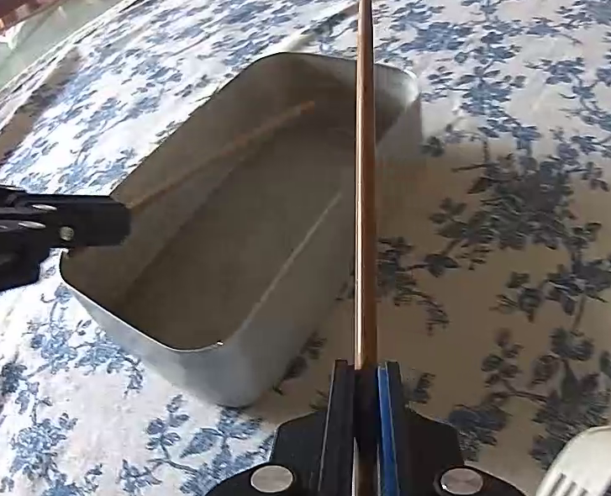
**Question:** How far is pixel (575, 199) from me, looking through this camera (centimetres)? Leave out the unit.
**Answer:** 27.3

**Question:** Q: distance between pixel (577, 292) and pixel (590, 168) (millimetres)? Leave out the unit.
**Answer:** 99

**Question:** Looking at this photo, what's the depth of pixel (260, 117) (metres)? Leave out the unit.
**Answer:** 0.352

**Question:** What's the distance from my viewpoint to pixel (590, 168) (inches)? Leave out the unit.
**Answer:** 11.3

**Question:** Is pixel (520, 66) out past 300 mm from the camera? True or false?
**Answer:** True.

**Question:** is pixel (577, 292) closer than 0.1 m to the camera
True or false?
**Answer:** False.

